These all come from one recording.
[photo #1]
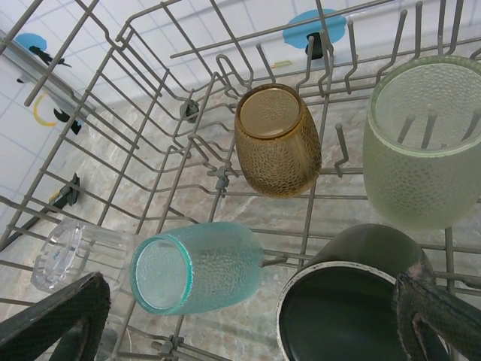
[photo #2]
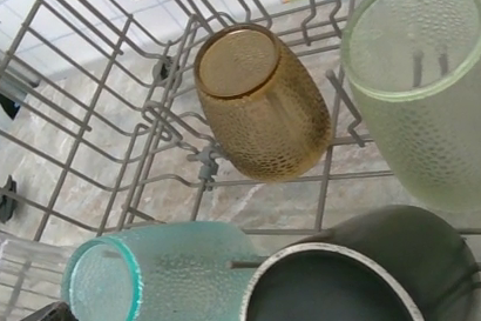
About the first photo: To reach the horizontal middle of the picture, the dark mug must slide left.
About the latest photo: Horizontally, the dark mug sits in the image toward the right.
